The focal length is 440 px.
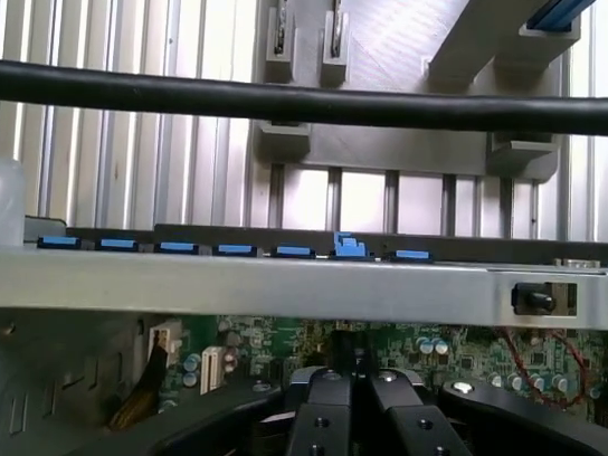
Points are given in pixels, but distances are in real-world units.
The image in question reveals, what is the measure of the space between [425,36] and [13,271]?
11.09 inches

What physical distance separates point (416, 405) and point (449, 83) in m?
0.26

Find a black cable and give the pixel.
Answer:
(293, 98)

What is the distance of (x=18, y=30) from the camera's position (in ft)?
1.03

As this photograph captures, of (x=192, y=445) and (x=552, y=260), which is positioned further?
(x=552, y=260)

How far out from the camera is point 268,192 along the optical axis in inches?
11.94

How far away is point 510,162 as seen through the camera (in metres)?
0.29

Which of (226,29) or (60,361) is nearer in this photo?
(60,361)

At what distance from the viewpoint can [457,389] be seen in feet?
0.36

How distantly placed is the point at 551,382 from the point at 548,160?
0.482 feet

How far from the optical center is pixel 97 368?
0.713 ft

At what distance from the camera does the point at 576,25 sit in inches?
10.29

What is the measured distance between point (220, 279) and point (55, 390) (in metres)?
0.11

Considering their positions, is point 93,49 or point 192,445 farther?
point 93,49

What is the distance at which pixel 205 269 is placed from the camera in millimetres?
129

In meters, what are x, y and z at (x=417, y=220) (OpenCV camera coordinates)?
(0.078, -0.005, 0.300)

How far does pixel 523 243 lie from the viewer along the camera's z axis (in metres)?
0.28

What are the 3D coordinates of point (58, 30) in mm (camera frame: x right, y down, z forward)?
(-173, -139, 312)
